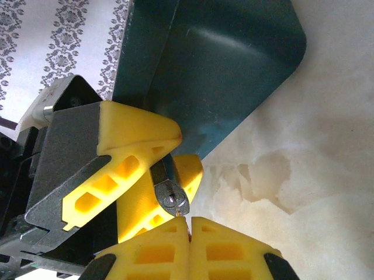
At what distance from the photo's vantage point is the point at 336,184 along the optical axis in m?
0.083

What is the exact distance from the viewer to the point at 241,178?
13.6cm

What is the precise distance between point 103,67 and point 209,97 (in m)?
0.599

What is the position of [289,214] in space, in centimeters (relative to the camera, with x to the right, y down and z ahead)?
(4.5, 3.2, 10.0)

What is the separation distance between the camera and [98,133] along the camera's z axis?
94 millimetres

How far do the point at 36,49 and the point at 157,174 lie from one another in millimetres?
644

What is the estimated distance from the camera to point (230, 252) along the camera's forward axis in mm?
72

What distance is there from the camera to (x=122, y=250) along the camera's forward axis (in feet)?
0.216

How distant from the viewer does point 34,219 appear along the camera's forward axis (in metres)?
0.090

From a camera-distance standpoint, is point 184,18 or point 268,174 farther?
point 268,174

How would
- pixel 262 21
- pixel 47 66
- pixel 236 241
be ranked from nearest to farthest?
pixel 236 241
pixel 262 21
pixel 47 66

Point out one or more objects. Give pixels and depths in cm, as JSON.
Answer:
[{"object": "padlock", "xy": [171, 197], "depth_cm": 10.6}]

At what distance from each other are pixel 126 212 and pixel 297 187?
0.085 m

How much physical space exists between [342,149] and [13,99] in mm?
687

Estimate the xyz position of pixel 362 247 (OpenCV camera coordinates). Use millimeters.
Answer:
(56, 33, 72)

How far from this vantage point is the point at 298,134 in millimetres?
103

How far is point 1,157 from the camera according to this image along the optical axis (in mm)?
109
